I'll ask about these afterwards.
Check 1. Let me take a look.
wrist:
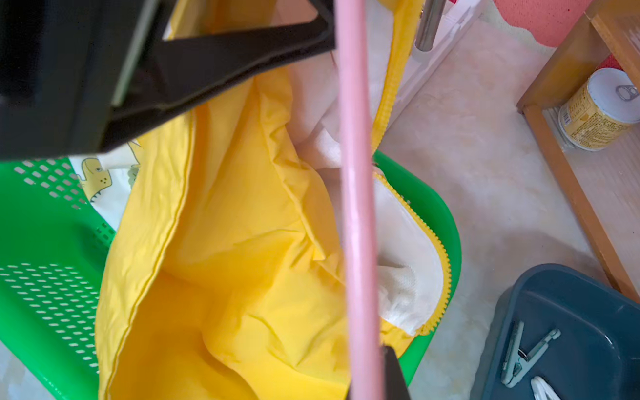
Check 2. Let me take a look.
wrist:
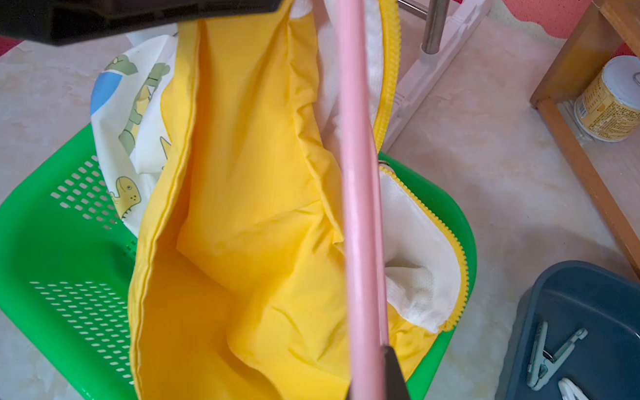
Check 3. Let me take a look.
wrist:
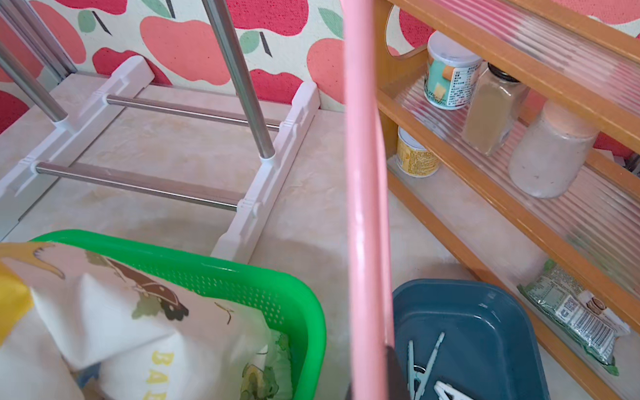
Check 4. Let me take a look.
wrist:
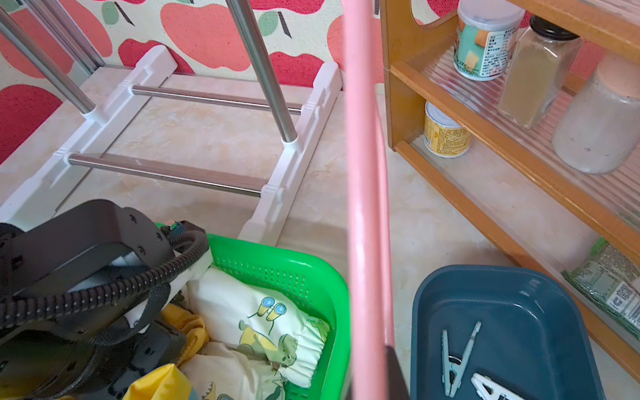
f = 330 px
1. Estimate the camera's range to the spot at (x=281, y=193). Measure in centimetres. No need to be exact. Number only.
47
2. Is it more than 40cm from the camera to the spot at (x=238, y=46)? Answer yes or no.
yes
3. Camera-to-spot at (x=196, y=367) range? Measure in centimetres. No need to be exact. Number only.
30
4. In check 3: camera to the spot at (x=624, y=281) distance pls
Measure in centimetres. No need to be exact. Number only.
27
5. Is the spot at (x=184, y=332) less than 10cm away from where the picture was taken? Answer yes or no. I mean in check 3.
no
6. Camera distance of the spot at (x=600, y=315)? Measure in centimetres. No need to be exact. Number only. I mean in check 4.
34
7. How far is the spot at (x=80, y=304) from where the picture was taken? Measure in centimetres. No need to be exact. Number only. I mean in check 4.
20
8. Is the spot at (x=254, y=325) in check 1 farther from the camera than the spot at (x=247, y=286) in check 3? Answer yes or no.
no
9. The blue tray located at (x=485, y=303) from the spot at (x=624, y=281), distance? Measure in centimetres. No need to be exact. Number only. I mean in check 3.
15
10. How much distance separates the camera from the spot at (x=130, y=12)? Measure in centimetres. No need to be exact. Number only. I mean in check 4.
69
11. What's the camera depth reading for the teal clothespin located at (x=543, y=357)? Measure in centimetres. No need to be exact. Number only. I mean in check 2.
29
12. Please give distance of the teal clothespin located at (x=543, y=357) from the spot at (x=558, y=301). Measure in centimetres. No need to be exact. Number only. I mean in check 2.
6
